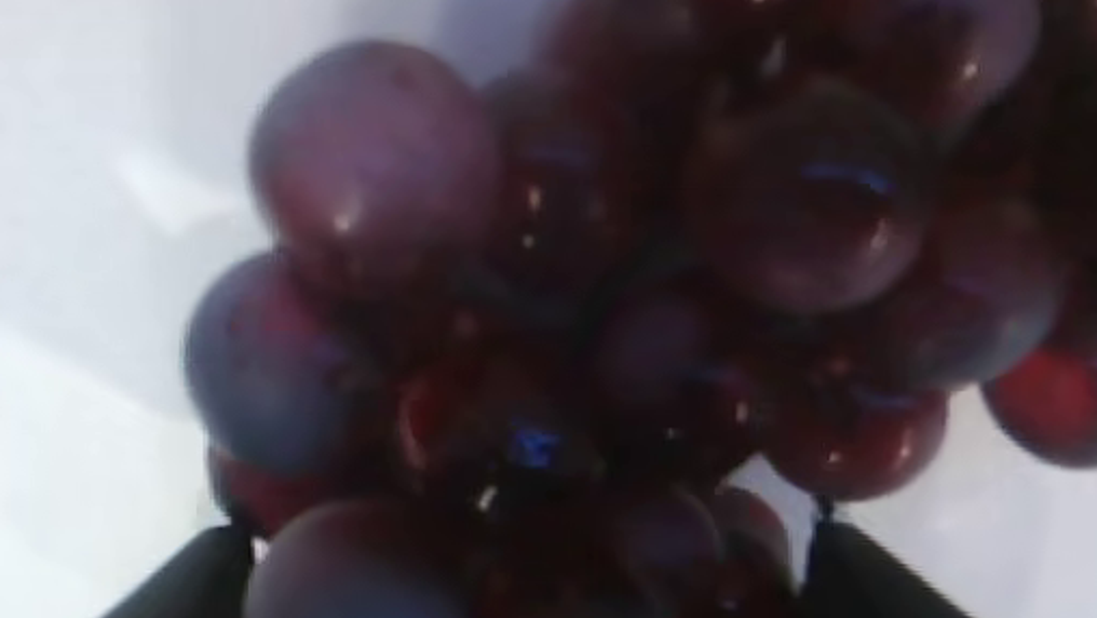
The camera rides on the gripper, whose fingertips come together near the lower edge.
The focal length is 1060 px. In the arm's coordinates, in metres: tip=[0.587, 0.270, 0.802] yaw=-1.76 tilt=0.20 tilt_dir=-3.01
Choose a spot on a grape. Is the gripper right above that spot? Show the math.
Grape: pixel (370, 152)
Going straight down, the gripper lands at: (528, 600)
Offset right in the picture: about -0.013 m
Offset up in the picture: about 0.064 m
Picture right, in the arm's axes = (cos(yaw), sin(yaw)) = (cos(-1.76), sin(-1.76)) = (-0.188, -0.982)
Picture up, in the arm's axes = (-sin(yaw), cos(yaw)) = (0.982, -0.188)
Move = offset right * picture right + offset up * picture up = -0.013 * (-0.188, -0.982) + 0.064 * (0.982, -0.188) = (0.065, 0.001) m
Goal = tip + move = (0.587, 0.270) + (0.065, 0.001) = (0.652, 0.271) m
Length of the move = sqrt(0.065^2 + 0.001^2) = 0.065 m
Lined up (within 0.02 m)? 0.065 >= 0.02, so no
